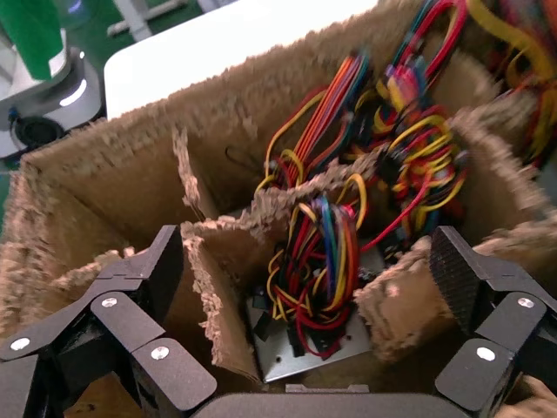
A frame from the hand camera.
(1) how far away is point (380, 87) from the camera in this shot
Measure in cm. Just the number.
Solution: 28.9
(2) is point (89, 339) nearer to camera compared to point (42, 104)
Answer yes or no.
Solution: Yes
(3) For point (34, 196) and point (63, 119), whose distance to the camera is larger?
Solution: point (63, 119)
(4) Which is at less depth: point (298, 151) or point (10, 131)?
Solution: point (298, 151)
